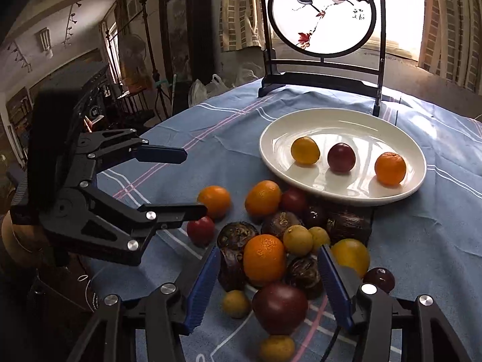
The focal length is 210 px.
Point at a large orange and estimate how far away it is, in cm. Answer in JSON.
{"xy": [263, 259], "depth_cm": 15.6}
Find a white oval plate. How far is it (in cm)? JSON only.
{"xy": [371, 136], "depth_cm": 33.4}
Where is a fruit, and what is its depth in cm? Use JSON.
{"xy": [390, 166], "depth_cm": 22.9}
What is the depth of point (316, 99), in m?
0.52
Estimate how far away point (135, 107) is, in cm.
262.1
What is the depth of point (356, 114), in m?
0.36
